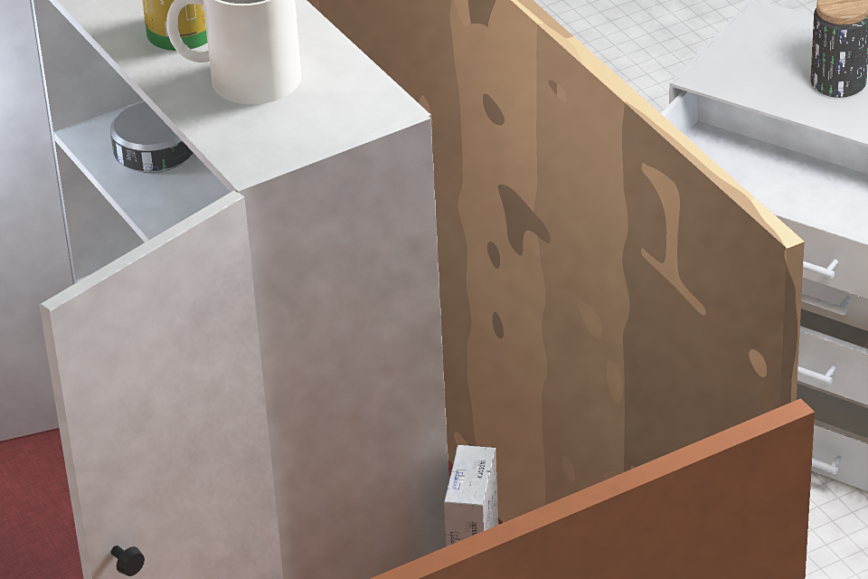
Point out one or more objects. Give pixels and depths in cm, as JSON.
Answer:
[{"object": "can", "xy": [146, 141], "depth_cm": 286.0}]

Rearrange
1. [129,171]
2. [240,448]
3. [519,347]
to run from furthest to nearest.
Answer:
[519,347]
[129,171]
[240,448]

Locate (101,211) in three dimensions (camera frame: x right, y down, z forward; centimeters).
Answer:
(-35.4, -8.3, 303.0)

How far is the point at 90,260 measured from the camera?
3058 mm

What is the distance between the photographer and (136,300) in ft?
8.100

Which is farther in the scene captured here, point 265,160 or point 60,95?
point 60,95

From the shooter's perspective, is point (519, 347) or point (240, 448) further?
point (519, 347)

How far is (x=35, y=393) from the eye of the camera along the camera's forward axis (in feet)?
10.313

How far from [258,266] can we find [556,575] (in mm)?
456

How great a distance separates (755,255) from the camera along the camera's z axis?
108.47 inches

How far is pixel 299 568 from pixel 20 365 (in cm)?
47.6

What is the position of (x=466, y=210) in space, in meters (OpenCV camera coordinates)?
(0.038, -0.094, 3.360)

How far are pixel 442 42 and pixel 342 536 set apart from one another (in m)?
0.686

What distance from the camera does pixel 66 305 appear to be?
2407 millimetres

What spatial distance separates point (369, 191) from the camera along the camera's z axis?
8.530 feet

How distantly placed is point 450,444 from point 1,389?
0.742 meters

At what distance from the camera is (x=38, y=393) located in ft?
10.317

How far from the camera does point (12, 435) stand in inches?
124.77
